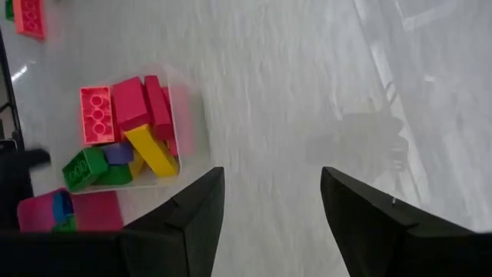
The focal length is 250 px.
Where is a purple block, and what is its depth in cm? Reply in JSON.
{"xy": [118, 151], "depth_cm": 28.6}
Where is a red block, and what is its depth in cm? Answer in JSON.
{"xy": [94, 95], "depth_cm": 28.9}
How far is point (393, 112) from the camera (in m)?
0.232
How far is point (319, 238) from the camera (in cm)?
26.2
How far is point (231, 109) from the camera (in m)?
0.297
